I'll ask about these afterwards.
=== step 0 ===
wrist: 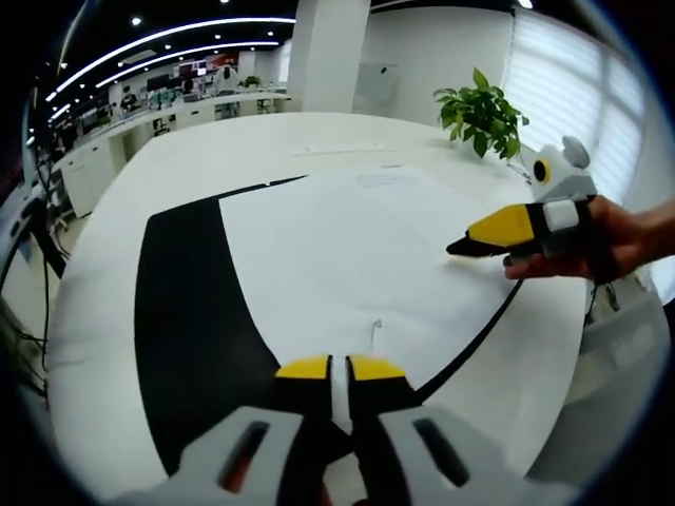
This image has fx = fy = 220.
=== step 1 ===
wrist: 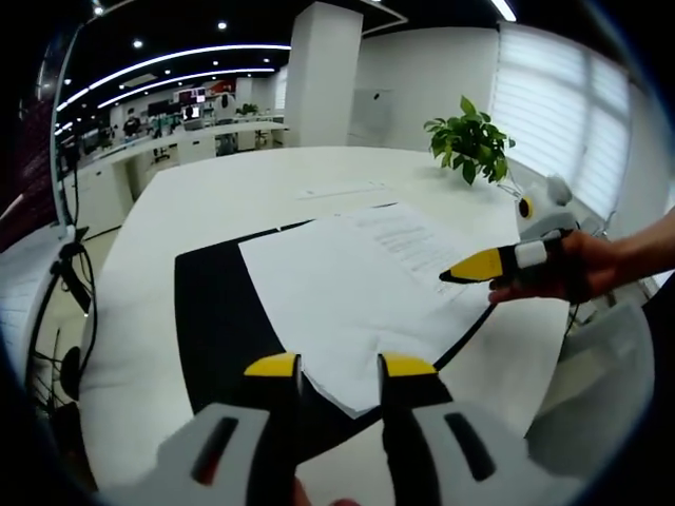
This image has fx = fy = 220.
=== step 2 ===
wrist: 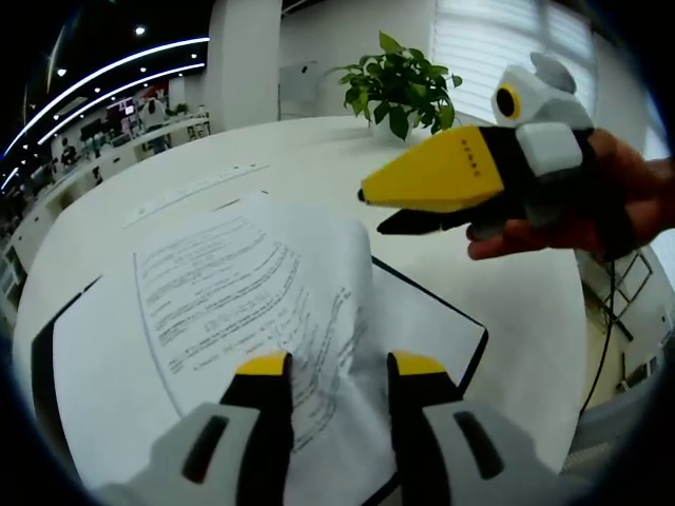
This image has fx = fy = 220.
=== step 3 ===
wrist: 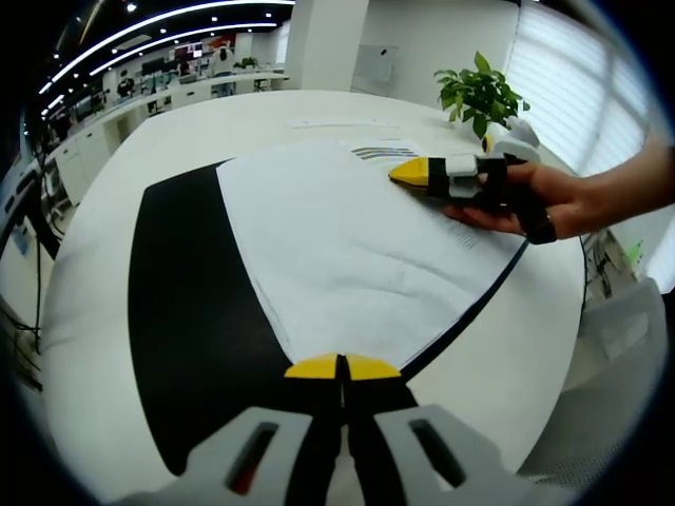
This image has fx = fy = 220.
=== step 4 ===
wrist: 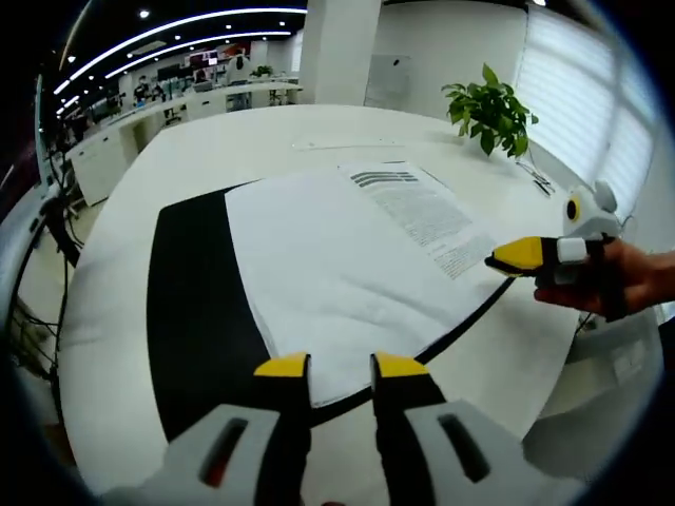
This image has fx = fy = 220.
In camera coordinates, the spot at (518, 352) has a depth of 16.5cm.
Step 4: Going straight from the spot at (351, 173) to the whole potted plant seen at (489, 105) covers 71.6cm.
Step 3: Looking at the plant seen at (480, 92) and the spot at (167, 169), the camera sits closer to the spot at (167, 169).
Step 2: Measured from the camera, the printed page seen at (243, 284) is 16.0cm away.
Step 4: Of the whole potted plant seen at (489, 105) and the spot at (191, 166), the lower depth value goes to the spot at (191, 166).
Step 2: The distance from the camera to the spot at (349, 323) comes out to 13.8cm.
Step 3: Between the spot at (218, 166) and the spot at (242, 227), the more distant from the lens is the spot at (218, 166).
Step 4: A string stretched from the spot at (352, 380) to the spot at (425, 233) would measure 19.3cm.
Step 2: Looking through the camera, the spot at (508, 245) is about 11.2cm away.
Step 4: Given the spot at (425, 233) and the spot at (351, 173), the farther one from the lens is the spot at (351, 173).
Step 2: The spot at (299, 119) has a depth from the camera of 94.3cm.
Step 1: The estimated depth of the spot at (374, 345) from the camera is 21.1cm.
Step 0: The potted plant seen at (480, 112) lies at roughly 57.9cm from the camera.
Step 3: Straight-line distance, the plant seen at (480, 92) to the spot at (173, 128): 100.8cm.
